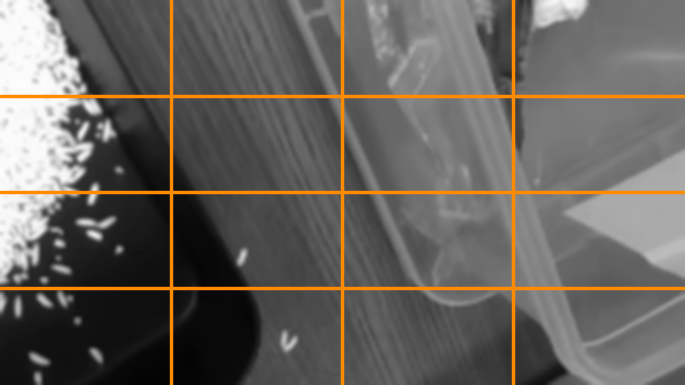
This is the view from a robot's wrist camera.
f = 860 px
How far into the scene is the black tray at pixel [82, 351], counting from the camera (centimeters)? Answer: about 27.2 cm
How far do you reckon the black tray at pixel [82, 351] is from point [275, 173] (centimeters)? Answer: about 8.6 cm
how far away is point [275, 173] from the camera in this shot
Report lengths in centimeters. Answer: about 28.6 cm
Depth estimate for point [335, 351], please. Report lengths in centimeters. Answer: about 31.0 cm
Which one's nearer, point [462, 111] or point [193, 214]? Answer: point [462, 111]
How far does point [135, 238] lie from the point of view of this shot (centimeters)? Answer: about 27.1 cm
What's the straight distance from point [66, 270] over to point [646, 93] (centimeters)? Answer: about 22.0 cm
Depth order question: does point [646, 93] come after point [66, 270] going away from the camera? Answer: yes
